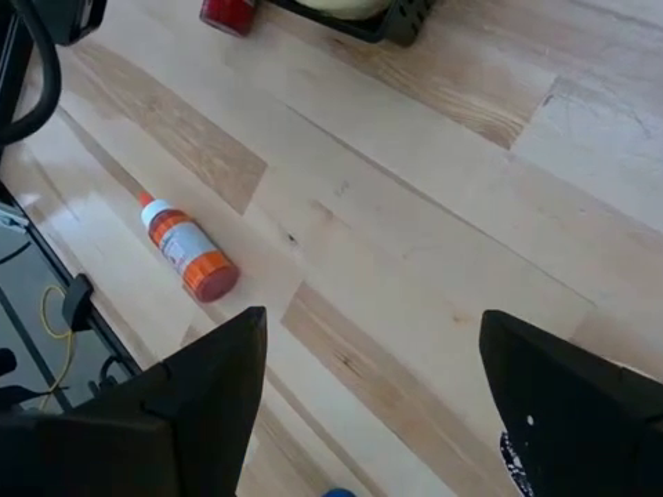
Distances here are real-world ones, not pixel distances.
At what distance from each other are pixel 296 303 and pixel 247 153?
0.122 meters

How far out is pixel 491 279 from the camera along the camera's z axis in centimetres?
25.1

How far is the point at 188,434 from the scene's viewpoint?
2.48 inches

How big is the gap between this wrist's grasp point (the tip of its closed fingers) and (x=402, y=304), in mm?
174

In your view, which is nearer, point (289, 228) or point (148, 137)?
point (289, 228)

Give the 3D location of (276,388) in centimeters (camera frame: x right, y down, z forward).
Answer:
(-4.1, 10.4, 33.3)

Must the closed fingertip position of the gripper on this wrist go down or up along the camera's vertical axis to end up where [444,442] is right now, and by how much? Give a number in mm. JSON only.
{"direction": "down", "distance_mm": 96}

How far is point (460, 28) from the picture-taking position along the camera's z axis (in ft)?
0.852

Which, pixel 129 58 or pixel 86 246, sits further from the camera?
pixel 86 246

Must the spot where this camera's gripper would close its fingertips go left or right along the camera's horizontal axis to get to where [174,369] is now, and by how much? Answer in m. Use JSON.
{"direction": "left", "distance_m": 0.036}

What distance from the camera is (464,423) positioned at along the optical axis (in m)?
0.259

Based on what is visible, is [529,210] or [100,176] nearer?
[529,210]

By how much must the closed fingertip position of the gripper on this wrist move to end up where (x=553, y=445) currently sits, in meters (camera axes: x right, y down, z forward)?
(0.027, 0.015, -0.032)

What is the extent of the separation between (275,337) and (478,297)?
153 millimetres

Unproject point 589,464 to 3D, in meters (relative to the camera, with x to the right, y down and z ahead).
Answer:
(0.039, 0.033, 0.068)

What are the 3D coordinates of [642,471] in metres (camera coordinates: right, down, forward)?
(0.041, 0.029, 0.058)

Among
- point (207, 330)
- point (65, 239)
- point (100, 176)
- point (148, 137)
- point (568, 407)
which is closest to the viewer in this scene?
point (568, 407)

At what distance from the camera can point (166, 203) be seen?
372 mm

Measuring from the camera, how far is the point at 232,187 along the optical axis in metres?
0.357

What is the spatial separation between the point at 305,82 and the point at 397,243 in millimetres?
135

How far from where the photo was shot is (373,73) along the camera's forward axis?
11.43 inches

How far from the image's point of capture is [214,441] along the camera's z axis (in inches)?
2.88

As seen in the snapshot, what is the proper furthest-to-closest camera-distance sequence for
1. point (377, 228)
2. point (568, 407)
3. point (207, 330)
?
point (207, 330)
point (377, 228)
point (568, 407)

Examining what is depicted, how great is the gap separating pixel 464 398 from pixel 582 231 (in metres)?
0.113

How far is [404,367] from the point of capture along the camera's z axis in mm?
279

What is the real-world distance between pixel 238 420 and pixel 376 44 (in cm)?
26.7

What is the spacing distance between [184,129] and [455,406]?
1.009ft
